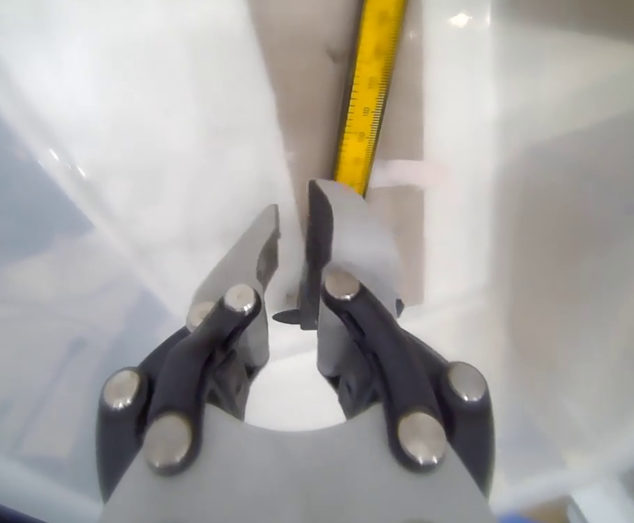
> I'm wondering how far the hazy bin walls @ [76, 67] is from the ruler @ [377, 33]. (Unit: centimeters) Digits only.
10.4
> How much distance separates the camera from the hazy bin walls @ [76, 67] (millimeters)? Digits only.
102
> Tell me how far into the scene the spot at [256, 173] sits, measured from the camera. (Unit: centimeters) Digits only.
13.8
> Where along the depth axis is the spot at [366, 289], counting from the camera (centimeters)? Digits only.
9.0
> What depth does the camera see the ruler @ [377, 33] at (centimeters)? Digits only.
10.0
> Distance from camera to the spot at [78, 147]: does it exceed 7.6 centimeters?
yep
